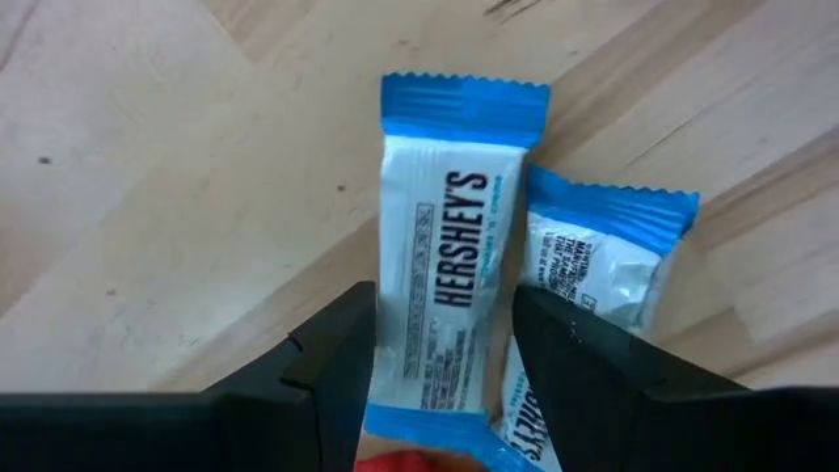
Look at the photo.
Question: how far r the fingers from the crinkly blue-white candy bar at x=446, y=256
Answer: Something like 2.1 cm.

